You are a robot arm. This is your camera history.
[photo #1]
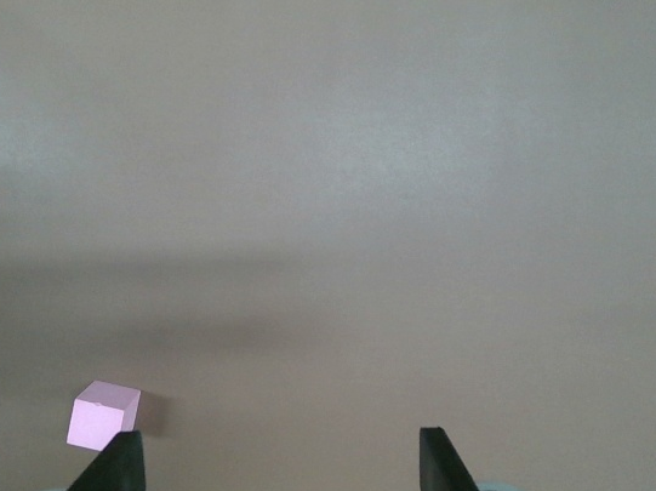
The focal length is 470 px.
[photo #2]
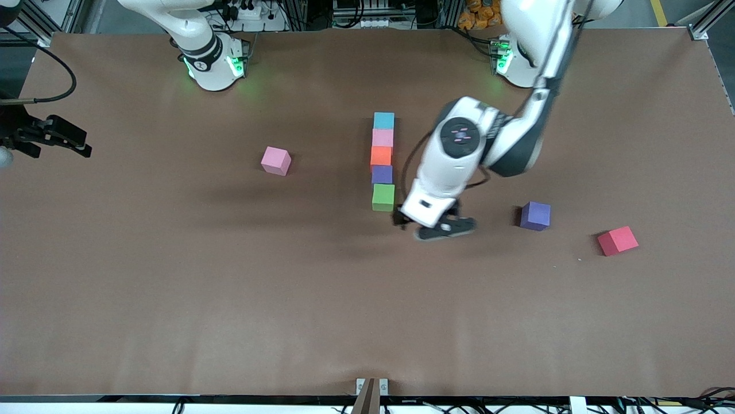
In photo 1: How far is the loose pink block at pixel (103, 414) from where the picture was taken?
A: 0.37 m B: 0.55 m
B
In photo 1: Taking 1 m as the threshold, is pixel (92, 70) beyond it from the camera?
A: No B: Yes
A
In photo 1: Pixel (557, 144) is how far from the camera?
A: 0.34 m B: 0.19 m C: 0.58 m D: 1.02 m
C
